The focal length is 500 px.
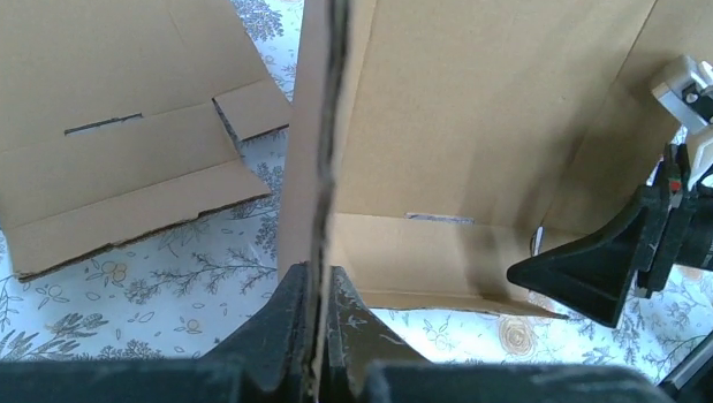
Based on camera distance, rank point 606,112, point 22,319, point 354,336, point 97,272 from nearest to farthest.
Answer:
point 354,336
point 22,319
point 97,272
point 606,112

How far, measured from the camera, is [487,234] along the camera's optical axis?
42.4cm

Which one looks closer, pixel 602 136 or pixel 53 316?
pixel 53 316

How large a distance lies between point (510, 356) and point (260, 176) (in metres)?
0.263

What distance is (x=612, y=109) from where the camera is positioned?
36.1cm

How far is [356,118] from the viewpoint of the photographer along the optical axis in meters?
0.338

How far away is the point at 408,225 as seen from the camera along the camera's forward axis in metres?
0.404

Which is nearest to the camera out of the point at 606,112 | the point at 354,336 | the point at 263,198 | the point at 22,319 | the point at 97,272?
the point at 354,336

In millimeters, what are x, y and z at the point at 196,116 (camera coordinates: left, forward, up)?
(135, 411, 71)

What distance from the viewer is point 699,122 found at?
30.8 cm

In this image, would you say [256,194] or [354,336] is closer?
[354,336]

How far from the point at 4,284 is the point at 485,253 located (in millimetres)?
358

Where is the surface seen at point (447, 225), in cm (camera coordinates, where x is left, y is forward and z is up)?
(-7.4, 41.3, -2.0)

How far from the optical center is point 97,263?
1.105 feet

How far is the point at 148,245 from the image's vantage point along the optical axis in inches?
13.96

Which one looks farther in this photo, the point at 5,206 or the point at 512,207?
the point at 512,207

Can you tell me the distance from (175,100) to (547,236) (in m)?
0.338

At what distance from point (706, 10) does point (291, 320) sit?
34.5 cm

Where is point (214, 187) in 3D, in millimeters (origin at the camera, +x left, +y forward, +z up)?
(113, 387, 11)

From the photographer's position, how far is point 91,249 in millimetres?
331

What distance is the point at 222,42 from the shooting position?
0.456m

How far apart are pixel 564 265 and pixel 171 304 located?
0.278 meters

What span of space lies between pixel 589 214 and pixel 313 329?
38.8 cm
